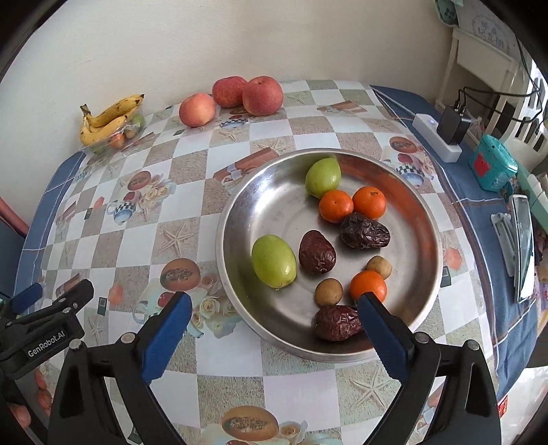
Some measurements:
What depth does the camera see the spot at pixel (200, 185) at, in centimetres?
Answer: 27.0cm
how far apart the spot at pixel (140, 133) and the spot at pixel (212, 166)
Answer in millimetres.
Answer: 288mm
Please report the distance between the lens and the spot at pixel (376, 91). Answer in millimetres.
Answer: 361mm
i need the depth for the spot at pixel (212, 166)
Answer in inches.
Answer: 11.0in
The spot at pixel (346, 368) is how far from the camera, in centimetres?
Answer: 15.4cm
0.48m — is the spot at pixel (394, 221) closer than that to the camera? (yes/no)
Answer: yes
